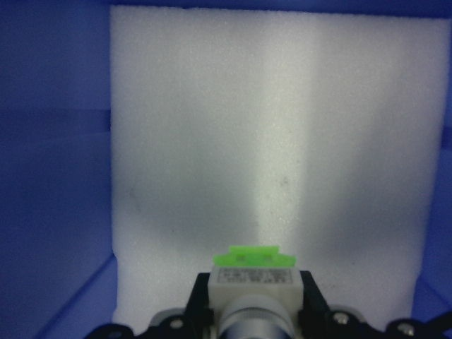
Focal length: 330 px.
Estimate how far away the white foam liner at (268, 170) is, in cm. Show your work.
Physical size ≈ 19.4 cm
Edges: (112, 170), (434, 170)
Apparent size = 434 - 112 = 322 px
Distance from the camera = focal length × physical size / apparent size = 330 × 19.4 / 322 = 19.9 cm
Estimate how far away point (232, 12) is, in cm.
18.1
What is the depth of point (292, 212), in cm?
19.9
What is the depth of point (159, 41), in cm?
18.4
